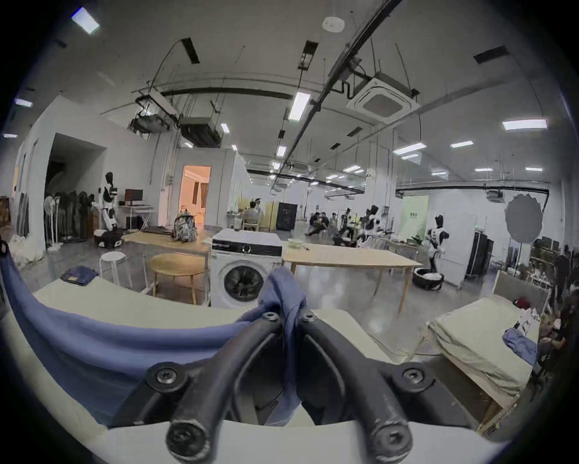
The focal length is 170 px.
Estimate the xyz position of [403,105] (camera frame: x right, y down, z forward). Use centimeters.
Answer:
(197.5, -218.8, 200.4)

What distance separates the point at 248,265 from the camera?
1360 millimetres

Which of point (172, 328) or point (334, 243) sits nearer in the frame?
point (172, 328)

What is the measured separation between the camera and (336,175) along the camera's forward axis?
8151 mm

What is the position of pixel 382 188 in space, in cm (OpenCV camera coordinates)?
(363.9, -169.8, 591.6)

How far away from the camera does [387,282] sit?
3.072 meters

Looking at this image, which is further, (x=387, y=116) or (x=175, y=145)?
(x=175, y=145)

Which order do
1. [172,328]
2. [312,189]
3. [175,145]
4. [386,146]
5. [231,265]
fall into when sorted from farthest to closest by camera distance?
[312,189], [386,146], [175,145], [231,265], [172,328]

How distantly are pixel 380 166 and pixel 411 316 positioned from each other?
580.4cm

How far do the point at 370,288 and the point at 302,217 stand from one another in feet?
19.304

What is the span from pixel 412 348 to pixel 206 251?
226.1cm

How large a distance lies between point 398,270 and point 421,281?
1196 millimetres

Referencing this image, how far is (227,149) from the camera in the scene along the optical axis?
18.606ft

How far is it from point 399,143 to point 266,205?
678.1 cm

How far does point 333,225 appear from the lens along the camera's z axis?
25.512 ft

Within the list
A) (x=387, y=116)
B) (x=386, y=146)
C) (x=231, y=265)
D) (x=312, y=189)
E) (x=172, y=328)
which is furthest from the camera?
(x=312, y=189)

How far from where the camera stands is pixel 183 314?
2.354 ft

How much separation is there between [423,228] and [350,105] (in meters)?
3.450

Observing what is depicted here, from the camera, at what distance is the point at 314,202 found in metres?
8.215

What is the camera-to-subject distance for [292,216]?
320.90 inches

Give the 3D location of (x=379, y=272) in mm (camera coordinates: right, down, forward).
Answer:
(2208, 986, 3764)

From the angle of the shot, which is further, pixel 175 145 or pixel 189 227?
pixel 175 145

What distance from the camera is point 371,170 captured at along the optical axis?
20.143 ft
